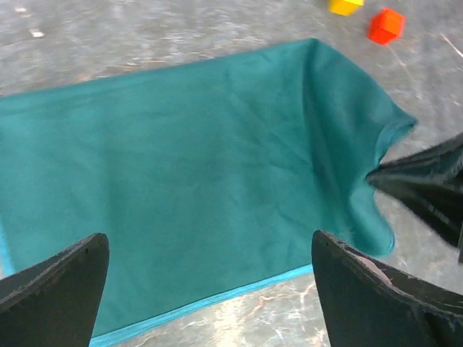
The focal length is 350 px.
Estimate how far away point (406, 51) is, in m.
0.426
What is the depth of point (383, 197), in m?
0.412
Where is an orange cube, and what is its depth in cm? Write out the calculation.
Position in the image: (386, 28)
Edge pixels: (371, 22), (402, 32)
Span in pixels = sqrt((402 - 371)^2 + (32 - 22)^2) = 33 px
Physical span: about 3.6 cm
Depth = focal length * physical span / span in pixels = 350 * 3.6 / 33 = 38.2 cm
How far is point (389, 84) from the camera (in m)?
0.418
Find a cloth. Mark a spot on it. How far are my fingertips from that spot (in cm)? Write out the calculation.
Where the fingertips would meet: at (208, 241), depth: about 14.9 cm
Cloth: at (203, 159), depth: about 35.4 cm
Forward = object depth - fingertip depth = 35.4 - 14.9 = 20.5 cm
Right of the fingertips: about -0.7 cm
Down from the fingertips: about -5.6 cm
Total distance = sqrt(forward^2 + right^2 + down^2) = sqrt(20.5^2 + (-0.7)^2 + (-5.6)^2) = 21.3 cm
